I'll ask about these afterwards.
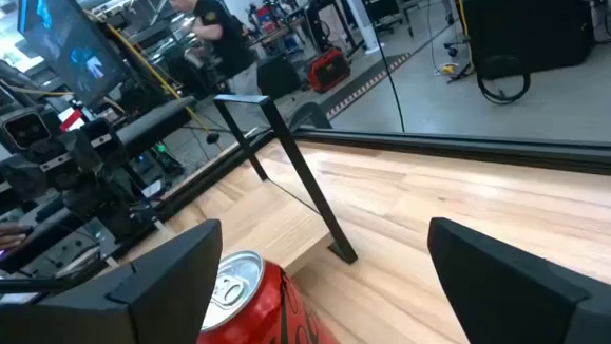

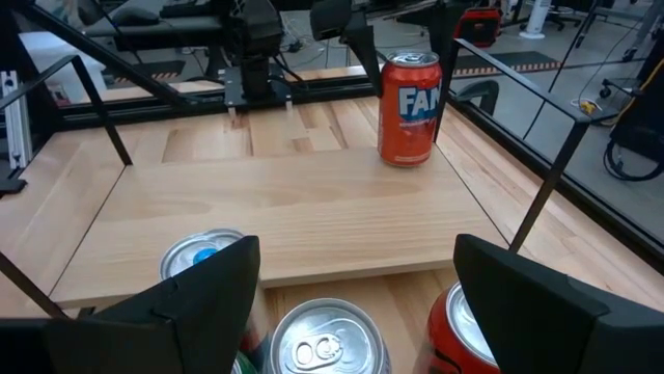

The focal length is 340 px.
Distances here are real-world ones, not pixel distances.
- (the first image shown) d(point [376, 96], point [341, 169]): 267 cm
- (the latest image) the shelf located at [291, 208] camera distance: 35 cm
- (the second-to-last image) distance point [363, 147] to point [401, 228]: 21 cm
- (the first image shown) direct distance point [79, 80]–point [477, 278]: 137 cm
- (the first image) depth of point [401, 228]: 34 cm
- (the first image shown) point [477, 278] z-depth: 8 cm
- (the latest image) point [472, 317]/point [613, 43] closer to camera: point [472, 317]
